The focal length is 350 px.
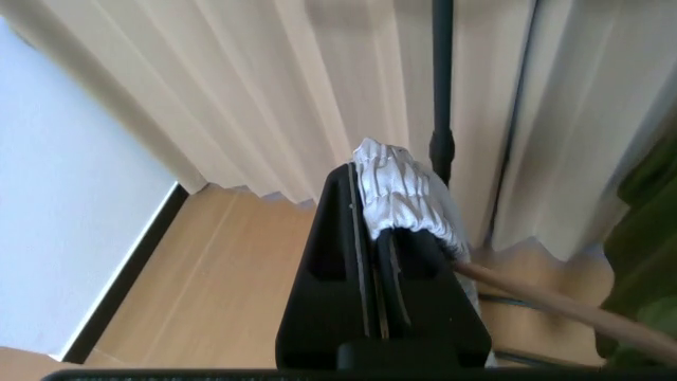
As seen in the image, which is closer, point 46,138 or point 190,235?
point 46,138

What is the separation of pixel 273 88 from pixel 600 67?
0.684m

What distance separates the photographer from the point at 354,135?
926 mm

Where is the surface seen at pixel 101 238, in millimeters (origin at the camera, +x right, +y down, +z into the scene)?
(-955, 201, 1397)

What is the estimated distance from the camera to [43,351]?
130.1 cm

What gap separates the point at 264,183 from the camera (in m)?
1.449

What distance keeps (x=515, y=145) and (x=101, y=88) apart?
1341 mm

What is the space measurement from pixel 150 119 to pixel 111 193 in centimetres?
34.5

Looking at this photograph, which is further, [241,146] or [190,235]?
[190,235]

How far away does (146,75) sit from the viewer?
1.072m

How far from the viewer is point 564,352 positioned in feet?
3.156

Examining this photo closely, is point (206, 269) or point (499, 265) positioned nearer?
point (499, 265)

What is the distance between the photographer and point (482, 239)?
1.130m

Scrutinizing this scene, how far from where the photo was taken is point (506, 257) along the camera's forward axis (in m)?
1.139

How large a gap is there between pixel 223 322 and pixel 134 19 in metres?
1.060

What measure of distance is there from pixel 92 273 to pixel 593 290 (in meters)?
1.800

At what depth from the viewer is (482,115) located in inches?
28.93

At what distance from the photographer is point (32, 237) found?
3.876 feet

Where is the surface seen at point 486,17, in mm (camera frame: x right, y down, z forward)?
(250, -285, 568)

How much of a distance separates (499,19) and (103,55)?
3.806ft

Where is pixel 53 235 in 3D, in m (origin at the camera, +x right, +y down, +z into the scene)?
(-1.019, 0.167, 1.236)
